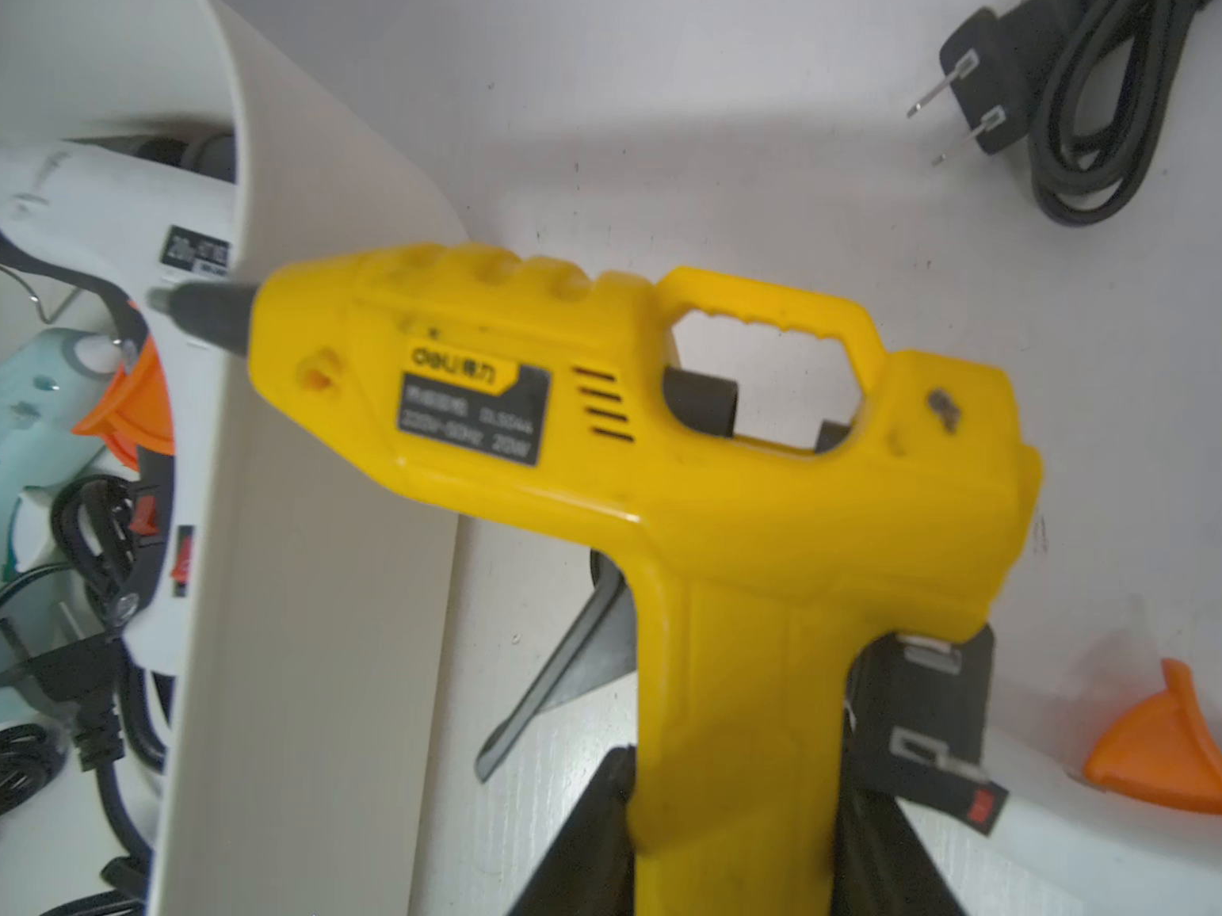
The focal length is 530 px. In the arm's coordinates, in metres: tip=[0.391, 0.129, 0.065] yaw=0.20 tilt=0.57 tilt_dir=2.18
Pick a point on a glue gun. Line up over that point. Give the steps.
Glue gun: pixel (475, 372)
Where the gripper would land: (699, 757)
Offset right in the picture ≈ -0.023 m
Offset up in the picture ≈ 0.059 m
Picture right, in the arm's axes = (cos(yaw), sin(yaw)) = (cos(0.20), sin(0.20)) = (0.980, 0.199)
Picture up, in the arm's axes = (-sin(yaw), cos(yaw)) = (-0.199, 0.980)
Move = offset right × picture right + offset up × picture up = -0.023 × (0.980, 0.199) + 0.059 × (-0.199, 0.980) = (-0.034, 0.053) m
Target = tip + move = (0.391, 0.129) + (-0.034, 0.053) = (0.357, 0.182) m
Length of the move = √((-0.034)² + 0.053²) = 0.063 m
Lined up already (within 0.02 m)? 0.063 ≥ 0.02, so no
